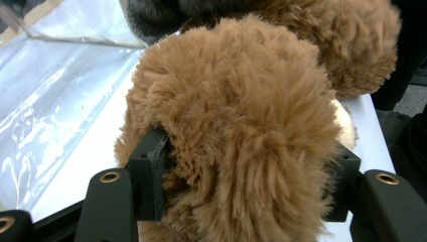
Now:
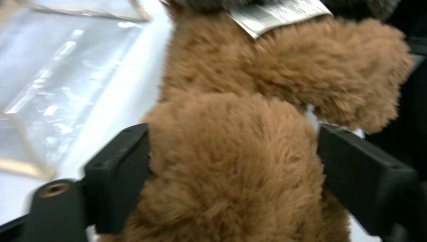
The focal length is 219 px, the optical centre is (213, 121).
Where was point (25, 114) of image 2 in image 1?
[3, 146]
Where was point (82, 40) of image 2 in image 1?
[77, 66]
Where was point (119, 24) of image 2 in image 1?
[116, 51]
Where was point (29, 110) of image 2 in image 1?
[9, 141]
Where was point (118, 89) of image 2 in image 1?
[111, 117]
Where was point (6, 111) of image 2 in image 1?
out of view
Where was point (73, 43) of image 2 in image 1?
[67, 69]
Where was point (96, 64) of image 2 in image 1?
[89, 90]
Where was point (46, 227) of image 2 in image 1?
on the gripper
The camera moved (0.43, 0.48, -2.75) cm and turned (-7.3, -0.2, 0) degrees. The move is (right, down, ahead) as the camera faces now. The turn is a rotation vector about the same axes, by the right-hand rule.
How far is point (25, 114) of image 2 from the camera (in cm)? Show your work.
In image 1: (3, 146)
Lens distortion: small
Corrected for the turn = (3, 146) rotated by (7.3, 0.2, 0) degrees = (6, 118)
Parallax in x = 6 − 25 = -19 px
Pixels from centre = 6 − 213 = -207 px
Depth = (focal length × move right − pixels from centre × move ahead) ÷ parallax = (219 × 0.43 − (-207) × (-2.75)) ÷ (-19) = (94.17 − 569.25) ÷ (-19) = -475.08 ÷ (-19) = 25.0 cm
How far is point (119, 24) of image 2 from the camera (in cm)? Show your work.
In image 1: (116, 51)
Lens distortion: small
Corrected for the turn = (116, 51) rotated by (7.3, 0.2, 0) degrees = (112, 19)
Parallax in x = 112 − 119 = -7 px, too small to triangulate
Depth by eye ≈ 32.1 cm
